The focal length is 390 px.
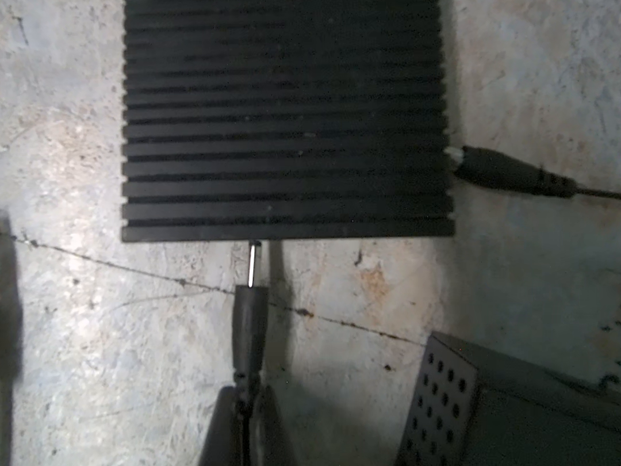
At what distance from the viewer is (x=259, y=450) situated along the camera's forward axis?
0.252 feet

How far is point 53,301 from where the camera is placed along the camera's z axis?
3.81 inches

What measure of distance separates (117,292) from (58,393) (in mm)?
29

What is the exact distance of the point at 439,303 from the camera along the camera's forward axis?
110mm

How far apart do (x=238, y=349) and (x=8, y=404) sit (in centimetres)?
6.5

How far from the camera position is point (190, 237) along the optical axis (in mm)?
75

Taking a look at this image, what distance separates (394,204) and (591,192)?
2.33 inches

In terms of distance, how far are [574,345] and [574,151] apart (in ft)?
0.153

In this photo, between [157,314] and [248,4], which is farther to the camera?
[157,314]

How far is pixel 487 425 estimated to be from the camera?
0.280 feet

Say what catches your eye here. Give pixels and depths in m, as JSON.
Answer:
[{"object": "plug", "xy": [251, 317], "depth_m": 0.093}, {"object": "black perforated box", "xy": [573, 455], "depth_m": 0.088}, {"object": "switch", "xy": [287, 84], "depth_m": 0.079}]

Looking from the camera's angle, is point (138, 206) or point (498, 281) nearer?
point (138, 206)

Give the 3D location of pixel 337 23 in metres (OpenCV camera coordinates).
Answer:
(0.006, -0.041, 0.080)

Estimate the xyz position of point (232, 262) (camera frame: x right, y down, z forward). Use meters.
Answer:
(-0.021, 0.007, 0.102)

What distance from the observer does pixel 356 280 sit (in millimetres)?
107

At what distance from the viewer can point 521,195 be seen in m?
0.111

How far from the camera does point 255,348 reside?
94 mm
